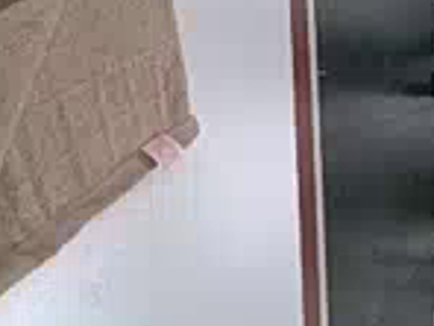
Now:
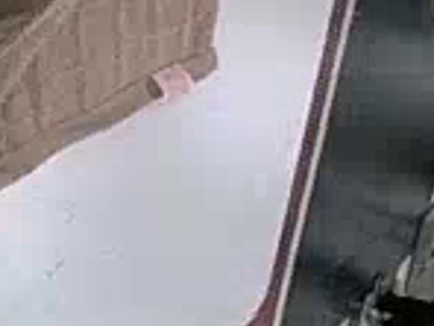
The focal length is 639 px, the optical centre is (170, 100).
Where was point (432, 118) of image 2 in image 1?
[422, 156]
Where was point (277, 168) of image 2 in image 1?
[281, 220]
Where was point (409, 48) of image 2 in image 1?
[380, 94]
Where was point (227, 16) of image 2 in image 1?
[197, 84]
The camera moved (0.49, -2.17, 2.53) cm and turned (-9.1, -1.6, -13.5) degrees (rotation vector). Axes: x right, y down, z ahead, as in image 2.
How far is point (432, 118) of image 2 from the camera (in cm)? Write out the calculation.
Same point in image 1: (422, 156)
Lens distortion: small
With the camera's turn undone = (422, 156) rotated by (9.1, 1.6, 13.5) degrees = (432, 115)
Parallax in y = 115 - 118 = -3 px, too small to triangulate
Depth ≈ 533.4 cm
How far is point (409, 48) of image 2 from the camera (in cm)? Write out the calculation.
Same point in image 1: (380, 94)
Lens distortion: small
With the camera's turn undone = (380, 94) rotated by (9.1, 1.6, 13.5) degrees = (409, 45)
Parallax in y = 45 - 48 = -3 px, too small to triangulate
Depth ≈ 420.3 cm
